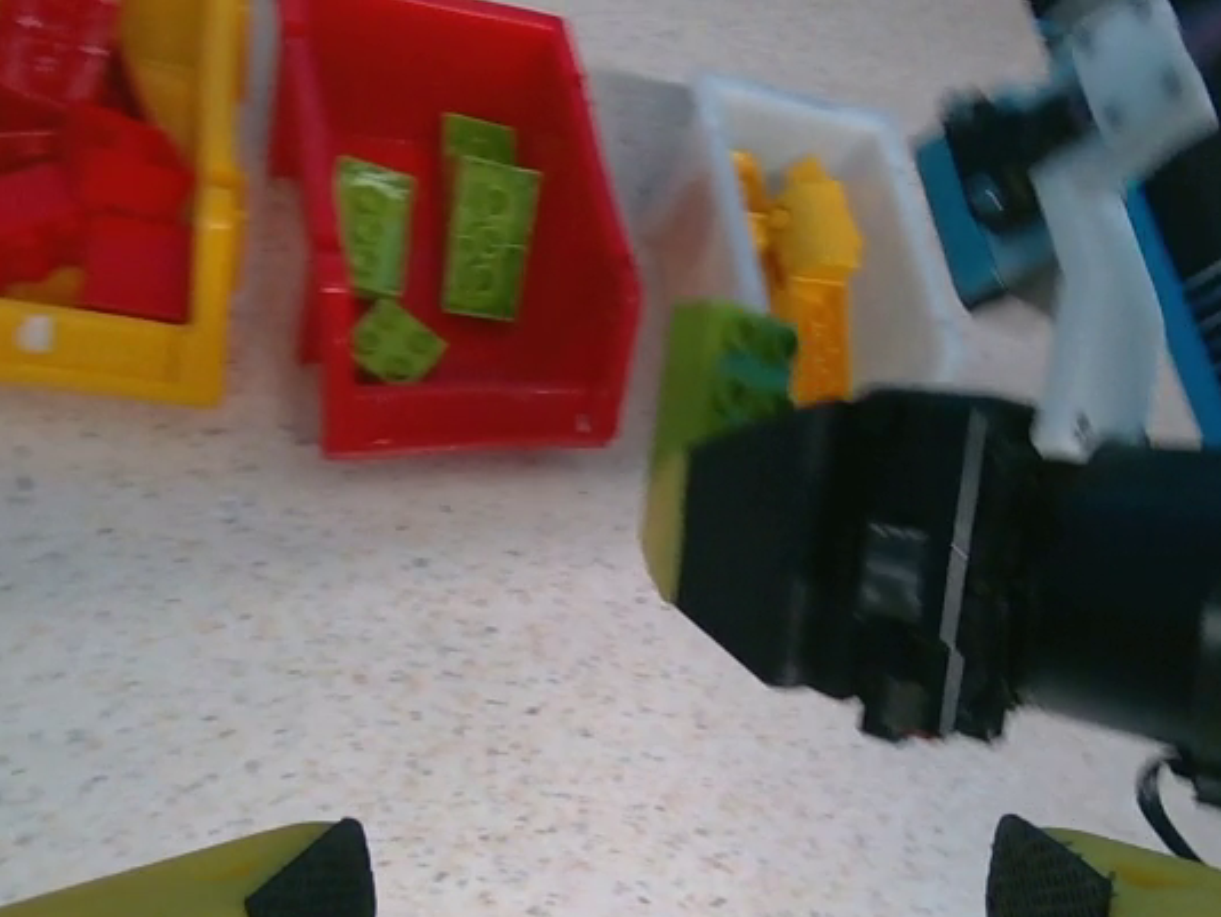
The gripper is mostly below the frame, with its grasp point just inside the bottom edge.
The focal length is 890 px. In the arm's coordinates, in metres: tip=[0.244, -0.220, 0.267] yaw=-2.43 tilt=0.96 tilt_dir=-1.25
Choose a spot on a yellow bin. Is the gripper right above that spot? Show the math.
Yellow bin: at (74, 353)
Where the gripper would land: (328, 893)
Error right in the image ~ -0.110 m
Error up in the image ~ 0.163 m
Image right, in the arm's axes = (cos(yaw), sin(yaw)) = (cos(-2.43), sin(-2.43)) = (-0.757, -0.653)
Image up, in the arm's axes = (-sin(yaw), cos(yaw)) = (0.653, -0.757)
Move = error right * image right + error up * image up = -0.110 * (-0.757, -0.653) + 0.163 * (0.653, -0.757) = (0.190, -0.052) m
Target = tip + move = (0.244, -0.220) + (0.190, -0.052) = (0.434, -0.272) m
Distance to move = sqrt(0.190**2 + (-0.052)**2) = 0.197 m
Lined up (within 0.02 m)? 0.197 >= 0.02, so no
